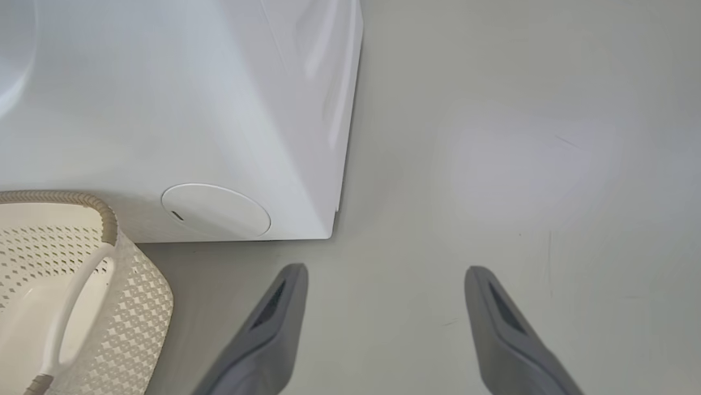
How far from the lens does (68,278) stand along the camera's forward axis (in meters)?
0.476

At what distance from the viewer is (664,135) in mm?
431

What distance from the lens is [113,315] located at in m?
0.334

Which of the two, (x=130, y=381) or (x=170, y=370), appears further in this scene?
(x=170, y=370)

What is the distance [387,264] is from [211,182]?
190 millimetres

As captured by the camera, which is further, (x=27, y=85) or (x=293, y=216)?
(x=293, y=216)

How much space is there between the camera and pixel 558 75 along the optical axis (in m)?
0.517

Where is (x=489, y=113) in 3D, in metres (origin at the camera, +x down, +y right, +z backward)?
(-0.108, 0.180, -0.504)

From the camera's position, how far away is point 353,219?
0.454m

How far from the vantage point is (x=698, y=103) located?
44.6cm

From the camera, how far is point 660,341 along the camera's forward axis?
12.49 inches

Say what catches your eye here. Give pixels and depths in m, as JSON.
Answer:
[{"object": "basket", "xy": [123, 318], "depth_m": 0.345}]

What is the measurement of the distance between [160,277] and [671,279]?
0.494 metres

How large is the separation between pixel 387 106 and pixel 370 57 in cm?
11.3

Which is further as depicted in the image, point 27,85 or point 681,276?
point 681,276

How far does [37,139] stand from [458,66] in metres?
0.492

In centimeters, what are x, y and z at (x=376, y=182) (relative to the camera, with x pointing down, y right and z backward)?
(-1.7, 3.2, -47.8)

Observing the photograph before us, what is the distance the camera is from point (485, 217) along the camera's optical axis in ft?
1.380
